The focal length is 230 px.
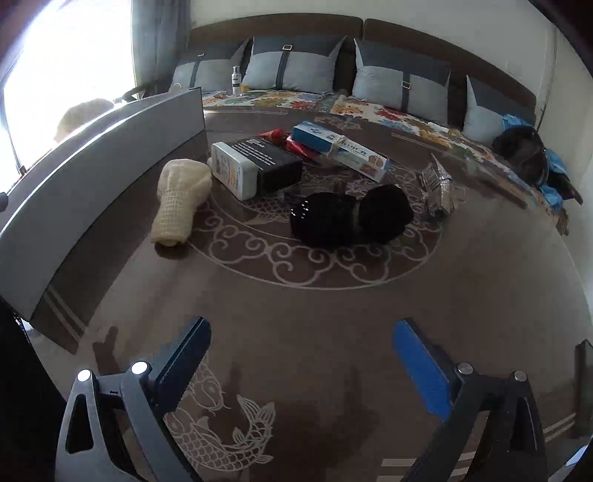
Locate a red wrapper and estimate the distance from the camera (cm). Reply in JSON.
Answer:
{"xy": [281, 139], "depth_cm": 32.9}

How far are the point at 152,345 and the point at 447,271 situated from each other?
0.274m

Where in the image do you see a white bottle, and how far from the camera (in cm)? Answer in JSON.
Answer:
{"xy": [233, 169], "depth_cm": 22.7}

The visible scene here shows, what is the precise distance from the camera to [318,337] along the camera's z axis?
15.4 centimetres

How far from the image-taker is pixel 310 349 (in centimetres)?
14.9

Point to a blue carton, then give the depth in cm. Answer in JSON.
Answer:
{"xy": [341, 148], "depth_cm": 28.1}

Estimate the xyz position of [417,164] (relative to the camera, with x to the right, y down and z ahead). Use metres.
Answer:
(0.214, -0.163, 0.352)

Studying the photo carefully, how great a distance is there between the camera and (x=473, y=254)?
0.711ft

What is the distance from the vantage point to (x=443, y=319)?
6.46 inches

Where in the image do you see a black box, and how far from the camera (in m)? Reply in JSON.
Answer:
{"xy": [270, 159], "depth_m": 0.244}

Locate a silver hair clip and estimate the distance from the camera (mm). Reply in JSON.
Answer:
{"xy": [437, 189], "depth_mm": 231}

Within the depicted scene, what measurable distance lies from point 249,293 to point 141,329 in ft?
0.321

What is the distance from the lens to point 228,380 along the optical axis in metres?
0.130

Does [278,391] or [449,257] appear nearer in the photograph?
[278,391]

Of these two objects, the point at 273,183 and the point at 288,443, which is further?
the point at 273,183

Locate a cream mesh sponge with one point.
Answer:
(177, 197)

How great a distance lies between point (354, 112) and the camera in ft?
2.626

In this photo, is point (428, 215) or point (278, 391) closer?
point (278, 391)

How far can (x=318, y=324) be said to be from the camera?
16.1cm

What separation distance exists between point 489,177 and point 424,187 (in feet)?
0.941

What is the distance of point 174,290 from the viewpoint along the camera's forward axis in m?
0.170

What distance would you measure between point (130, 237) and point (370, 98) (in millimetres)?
1240

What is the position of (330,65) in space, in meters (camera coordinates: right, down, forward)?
(0.171, -1.051, 0.941)
